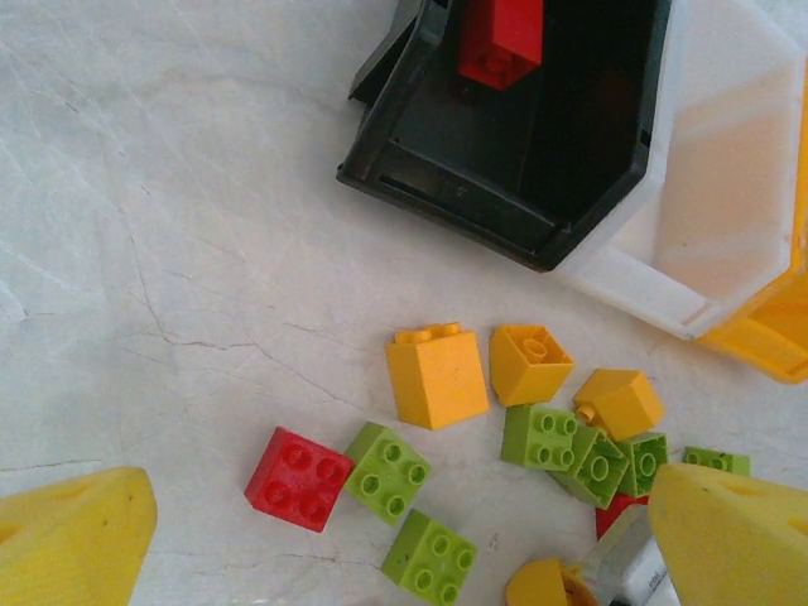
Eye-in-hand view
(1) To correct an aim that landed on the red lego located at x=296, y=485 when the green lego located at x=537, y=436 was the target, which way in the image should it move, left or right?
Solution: right
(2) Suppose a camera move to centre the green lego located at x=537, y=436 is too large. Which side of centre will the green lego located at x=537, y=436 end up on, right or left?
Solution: left
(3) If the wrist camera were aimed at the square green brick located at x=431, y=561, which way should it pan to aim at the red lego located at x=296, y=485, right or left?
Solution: left
